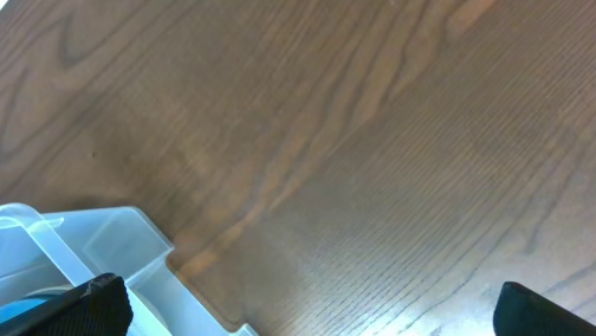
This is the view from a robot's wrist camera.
Q1. distance camera point column 135, row 273
Report lengths in cm. Number only.
A1. 34.4

Q2. How much distance separates the camera from point column 471, row 225? Report lengths in cm. Number only.
A2. 33.3

Q3. Which has the larger distance to the camera, point column 200, row 286 or point column 574, row 83?
A3. point column 200, row 286

Q4. How far is point column 298, row 224 from me, looking through this camera? Report lengths in cm. Number only.
A4. 36.4

Q5. Let me know the depth of point column 559, row 78. Report lengths in cm. Number only.
A5. 31.2

Q6. Measure the straight-line distance from point column 200, row 286 to point column 298, row 224. Report lengths in cm. Number only.
A6. 12.2

Q7. How much distance separates the camera from point column 258, row 146? Report lengths in cm. Number only.
A7. 36.8

